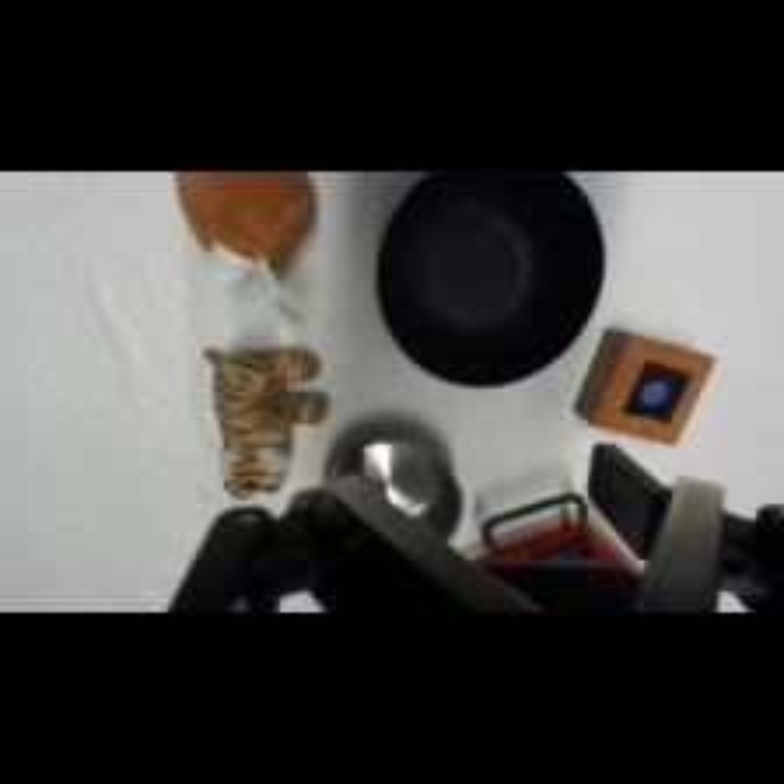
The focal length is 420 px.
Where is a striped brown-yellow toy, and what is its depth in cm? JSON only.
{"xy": [264, 414], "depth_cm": 35.0}
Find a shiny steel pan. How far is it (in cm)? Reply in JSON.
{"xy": [393, 481], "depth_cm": 43.5}
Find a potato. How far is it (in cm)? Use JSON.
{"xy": [246, 211], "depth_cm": 28.6}
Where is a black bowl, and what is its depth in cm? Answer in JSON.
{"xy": [491, 274], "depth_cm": 37.9}
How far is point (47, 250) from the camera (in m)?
0.357
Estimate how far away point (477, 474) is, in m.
0.443
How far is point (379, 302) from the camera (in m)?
0.324
